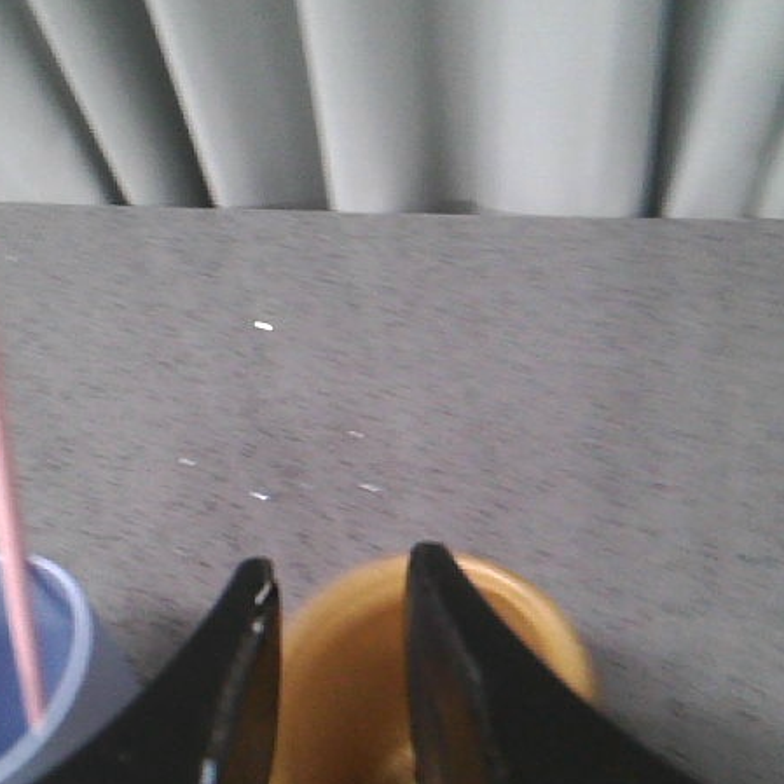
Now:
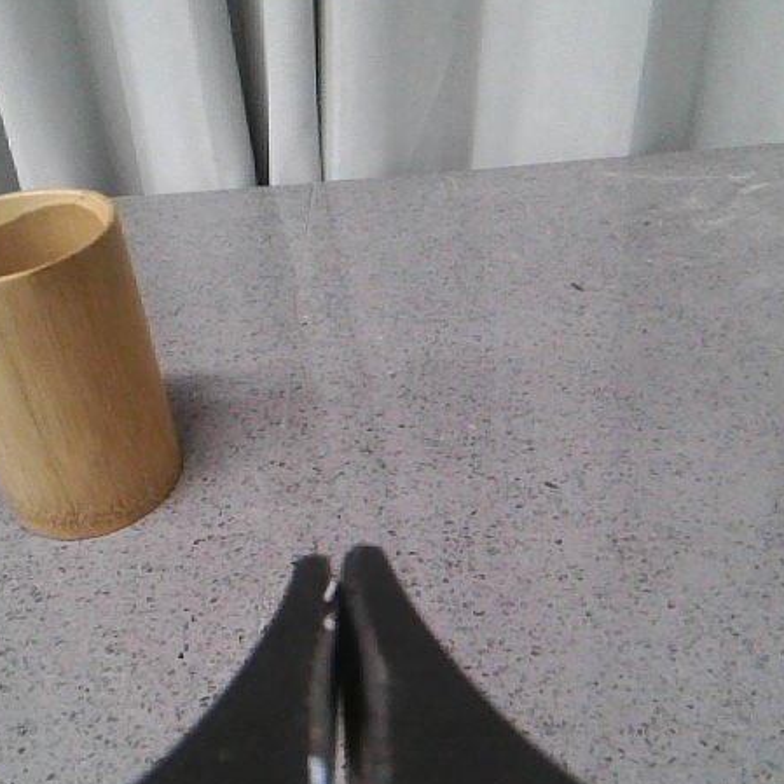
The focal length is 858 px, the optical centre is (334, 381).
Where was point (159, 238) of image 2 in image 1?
[516, 324]
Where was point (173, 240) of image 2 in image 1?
[537, 331]
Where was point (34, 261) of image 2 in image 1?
hidden
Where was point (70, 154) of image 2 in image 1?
[399, 164]
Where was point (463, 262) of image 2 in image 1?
out of view
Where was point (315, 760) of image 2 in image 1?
on the gripper
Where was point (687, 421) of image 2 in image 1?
out of view
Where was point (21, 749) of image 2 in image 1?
out of view
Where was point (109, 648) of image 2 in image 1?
out of view
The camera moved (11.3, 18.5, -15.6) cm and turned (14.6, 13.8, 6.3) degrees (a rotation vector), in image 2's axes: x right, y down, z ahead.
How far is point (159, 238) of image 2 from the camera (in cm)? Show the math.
Same point in image 1: (516, 324)
Lens distortion: small
With the camera's turn undone = (516, 324) rotated by (-14.6, -13.8, -6.3) degrees = (312, 536)
Parallax in y = 536 - 238 = 298 px
Pixels from centre = 536 - 381 = 155 px
Depth = (focal length × move down - pixels from centre × move ahead) / parallax = (858 × 18.5 - 155 × (-15.6)) / 298 = (15873 - (-2418)) / 298 = 18291 / 298 = 61.4 cm
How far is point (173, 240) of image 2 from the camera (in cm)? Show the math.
Same point in image 1: (537, 331)
Lens distortion: small
With the camera's turn undone = (537, 331) rotated by (-14.6, -13.8, -6.3) degrees = (333, 540)
Parallax in y = 540 - 240 = 300 px
Pixels from centre = 540 - 381 = 159 px
Depth = (focal length × move down - pixels from centre × move ahead) / parallax = (858 × 18.5 - 159 × (-15.6)) / 300 = (15873 - (-2480.4)) / 300 = 18353.4 / 300 = 61.2 cm
